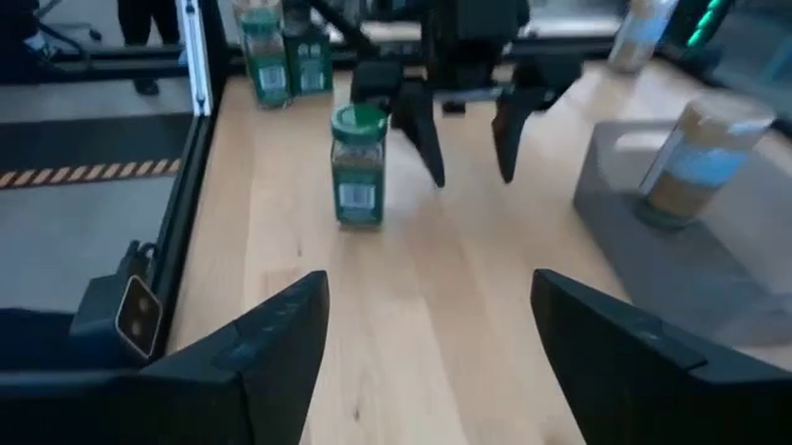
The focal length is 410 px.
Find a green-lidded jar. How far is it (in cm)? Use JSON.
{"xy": [359, 121], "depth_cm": 30.6}
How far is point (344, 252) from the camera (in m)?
0.35
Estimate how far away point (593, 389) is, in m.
0.08
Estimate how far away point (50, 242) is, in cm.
147.1
